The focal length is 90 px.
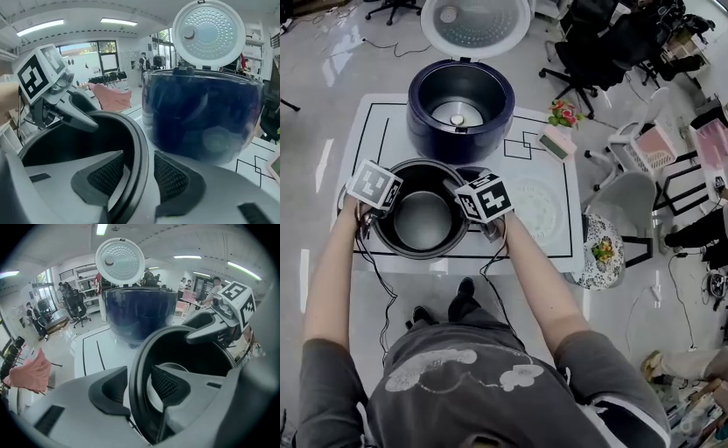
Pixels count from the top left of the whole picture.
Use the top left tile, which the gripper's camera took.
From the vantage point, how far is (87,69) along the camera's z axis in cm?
321.3

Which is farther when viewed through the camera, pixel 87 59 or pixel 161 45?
pixel 161 45

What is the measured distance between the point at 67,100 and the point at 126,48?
178.93 inches

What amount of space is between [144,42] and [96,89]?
4.23m

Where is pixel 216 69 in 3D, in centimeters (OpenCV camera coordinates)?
(25.4, -13.8, 21.9)

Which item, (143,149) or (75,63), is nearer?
(143,149)

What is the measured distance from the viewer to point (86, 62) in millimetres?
3084

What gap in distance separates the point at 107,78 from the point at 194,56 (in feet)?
9.81

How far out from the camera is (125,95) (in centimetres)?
162.7

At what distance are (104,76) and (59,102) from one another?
120.79 inches

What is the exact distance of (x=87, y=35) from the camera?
99.64 inches

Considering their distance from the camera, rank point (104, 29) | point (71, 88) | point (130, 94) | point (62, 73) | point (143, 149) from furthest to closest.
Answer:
point (104, 29) → point (130, 94) → point (71, 88) → point (62, 73) → point (143, 149)

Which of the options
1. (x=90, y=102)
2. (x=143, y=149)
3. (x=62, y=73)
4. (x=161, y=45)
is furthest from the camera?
(x=161, y=45)

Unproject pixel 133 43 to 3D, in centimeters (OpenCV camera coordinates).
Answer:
(-32.7, -335.2, 360.2)

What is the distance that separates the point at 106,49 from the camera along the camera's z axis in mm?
3329

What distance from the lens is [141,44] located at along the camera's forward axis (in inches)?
150.11

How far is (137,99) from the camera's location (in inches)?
113.37

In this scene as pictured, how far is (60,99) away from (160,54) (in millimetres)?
5548

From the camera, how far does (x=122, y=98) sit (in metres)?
1.59

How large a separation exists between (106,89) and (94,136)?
1.31 metres

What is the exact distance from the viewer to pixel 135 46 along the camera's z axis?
3693 mm

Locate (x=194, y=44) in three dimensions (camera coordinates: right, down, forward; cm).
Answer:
(20.4, -24.5, 24.0)

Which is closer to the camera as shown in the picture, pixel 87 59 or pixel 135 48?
pixel 87 59
